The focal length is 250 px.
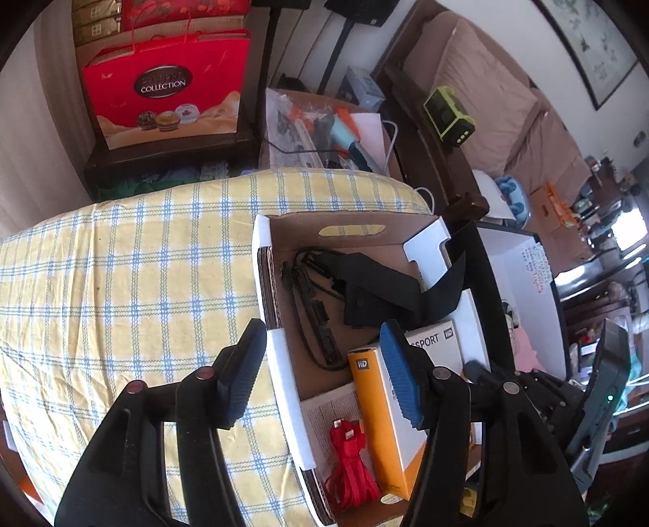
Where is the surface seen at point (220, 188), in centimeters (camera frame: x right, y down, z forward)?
(-10.1, -7.3, 22.8)

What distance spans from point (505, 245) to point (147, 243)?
59.8 centimetres

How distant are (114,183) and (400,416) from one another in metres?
0.676

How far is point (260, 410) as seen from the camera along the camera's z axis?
0.171m

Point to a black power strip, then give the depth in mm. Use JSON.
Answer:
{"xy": [321, 320], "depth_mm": 206}

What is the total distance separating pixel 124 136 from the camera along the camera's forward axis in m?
0.367

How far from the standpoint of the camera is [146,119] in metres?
0.364

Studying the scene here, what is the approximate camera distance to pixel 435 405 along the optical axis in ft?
0.208

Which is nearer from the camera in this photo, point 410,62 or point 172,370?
point 172,370

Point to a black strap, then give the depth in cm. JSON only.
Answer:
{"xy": [385, 291], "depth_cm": 22.0}

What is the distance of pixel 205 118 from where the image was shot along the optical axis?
17.06 inches

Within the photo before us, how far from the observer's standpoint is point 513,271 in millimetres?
459

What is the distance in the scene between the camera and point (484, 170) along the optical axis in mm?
769

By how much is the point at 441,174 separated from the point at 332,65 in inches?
22.40

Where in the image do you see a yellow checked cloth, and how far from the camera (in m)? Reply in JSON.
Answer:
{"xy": [121, 275], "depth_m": 0.171}

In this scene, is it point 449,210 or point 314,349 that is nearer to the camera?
point 314,349

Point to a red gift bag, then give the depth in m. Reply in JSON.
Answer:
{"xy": [170, 89], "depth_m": 0.328}

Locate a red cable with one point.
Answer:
(350, 470)

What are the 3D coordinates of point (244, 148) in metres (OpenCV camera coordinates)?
(-0.181, -0.262, 0.522)

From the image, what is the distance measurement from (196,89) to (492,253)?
0.704m

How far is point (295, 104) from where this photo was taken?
1.745ft
